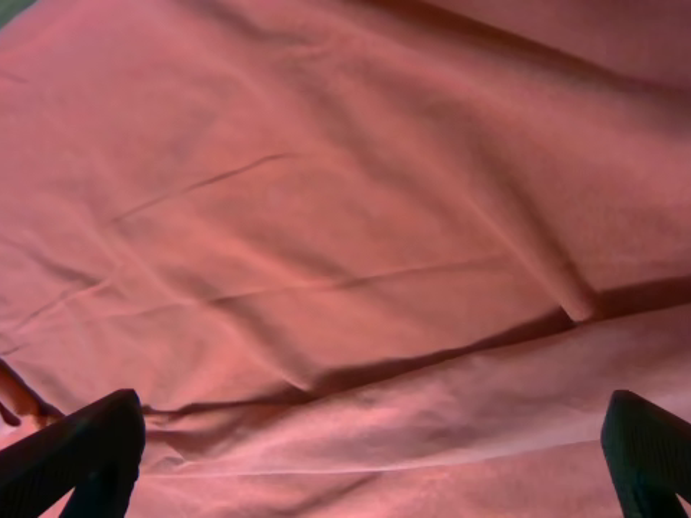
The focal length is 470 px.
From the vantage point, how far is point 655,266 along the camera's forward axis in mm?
169

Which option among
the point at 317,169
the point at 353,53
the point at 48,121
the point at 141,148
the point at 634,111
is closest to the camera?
the point at 634,111

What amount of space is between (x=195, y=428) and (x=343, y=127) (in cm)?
21.5

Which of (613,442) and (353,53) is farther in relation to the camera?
(353,53)

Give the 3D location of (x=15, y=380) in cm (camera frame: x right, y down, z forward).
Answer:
(-25.5, 9.4, 37.4)

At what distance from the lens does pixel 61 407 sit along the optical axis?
1.188 ft

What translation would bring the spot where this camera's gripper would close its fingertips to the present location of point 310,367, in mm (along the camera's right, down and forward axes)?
(-24, 24, 158)

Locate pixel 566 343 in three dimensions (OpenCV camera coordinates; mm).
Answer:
(94, 36, 192)

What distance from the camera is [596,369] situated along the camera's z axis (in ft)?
0.62

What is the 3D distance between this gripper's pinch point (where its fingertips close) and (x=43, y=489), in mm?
55

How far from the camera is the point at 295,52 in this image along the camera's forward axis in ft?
0.66

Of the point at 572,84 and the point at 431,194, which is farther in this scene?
the point at 431,194

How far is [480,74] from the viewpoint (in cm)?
17.4

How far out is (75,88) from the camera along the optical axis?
257mm

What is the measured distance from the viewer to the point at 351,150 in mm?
205

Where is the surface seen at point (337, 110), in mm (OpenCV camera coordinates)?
(-3, -64, 202)

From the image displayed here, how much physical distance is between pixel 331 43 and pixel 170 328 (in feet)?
0.62

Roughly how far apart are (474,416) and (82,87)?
0.867 ft

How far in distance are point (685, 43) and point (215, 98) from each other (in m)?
0.19

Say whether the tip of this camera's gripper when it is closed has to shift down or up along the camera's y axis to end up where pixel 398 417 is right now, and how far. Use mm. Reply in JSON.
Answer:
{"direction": "down", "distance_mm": 47}

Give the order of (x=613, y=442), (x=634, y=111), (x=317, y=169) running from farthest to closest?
(x=317, y=169) → (x=634, y=111) → (x=613, y=442)

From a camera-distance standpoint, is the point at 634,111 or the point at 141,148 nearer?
the point at 634,111

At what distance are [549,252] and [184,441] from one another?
0.837ft

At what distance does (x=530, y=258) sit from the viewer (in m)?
0.19

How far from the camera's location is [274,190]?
227 millimetres

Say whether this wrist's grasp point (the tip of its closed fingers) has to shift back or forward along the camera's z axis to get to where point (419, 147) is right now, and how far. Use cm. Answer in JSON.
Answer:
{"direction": "forward", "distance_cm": 9.7}

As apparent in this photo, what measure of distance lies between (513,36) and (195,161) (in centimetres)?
15.9
